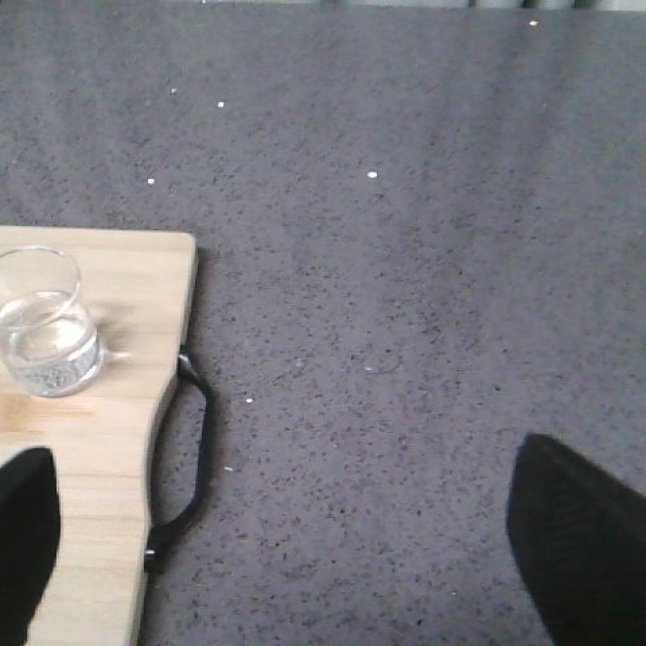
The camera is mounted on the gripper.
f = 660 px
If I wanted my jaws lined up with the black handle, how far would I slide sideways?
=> Left by 2.1 inches.
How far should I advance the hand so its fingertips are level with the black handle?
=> About 5.5 inches.
